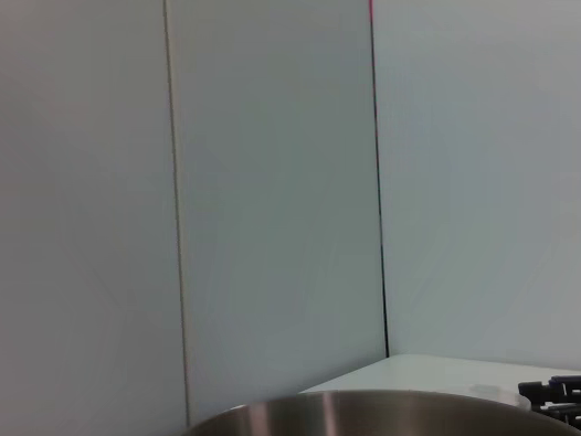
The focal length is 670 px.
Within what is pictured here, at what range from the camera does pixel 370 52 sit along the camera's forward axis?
98.1 cm

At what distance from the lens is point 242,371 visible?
727mm

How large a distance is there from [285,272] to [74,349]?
0.30 meters

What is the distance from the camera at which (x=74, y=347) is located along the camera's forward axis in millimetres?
562

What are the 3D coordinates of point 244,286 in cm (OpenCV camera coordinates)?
(-5.1, 7.6, 73.9)

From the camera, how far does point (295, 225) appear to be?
2.690 feet

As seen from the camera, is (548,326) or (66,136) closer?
(66,136)

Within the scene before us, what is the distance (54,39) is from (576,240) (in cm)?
63.2

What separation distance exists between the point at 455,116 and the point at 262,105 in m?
0.29

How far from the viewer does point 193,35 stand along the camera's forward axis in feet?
2.29

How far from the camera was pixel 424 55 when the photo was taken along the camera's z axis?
942mm

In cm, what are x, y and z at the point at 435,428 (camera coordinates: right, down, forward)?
(8.8, 12.8, 41.4)

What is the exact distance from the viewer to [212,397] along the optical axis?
0.69 m

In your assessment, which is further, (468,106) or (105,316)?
(468,106)

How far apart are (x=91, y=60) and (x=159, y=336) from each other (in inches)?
10.30

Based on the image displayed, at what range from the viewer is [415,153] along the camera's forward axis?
3.118ft

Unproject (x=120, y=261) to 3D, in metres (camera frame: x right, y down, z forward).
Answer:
(-0.154, 0.039, 0.606)

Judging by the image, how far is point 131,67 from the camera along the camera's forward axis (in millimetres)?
628

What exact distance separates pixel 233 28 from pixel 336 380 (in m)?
0.43

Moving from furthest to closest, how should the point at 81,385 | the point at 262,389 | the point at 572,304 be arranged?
the point at 572,304
the point at 262,389
the point at 81,385

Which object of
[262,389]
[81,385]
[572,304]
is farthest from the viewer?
[572,304]

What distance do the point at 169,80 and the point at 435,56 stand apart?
422 millimetres

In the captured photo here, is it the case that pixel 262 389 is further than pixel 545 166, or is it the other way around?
pixel 545 166
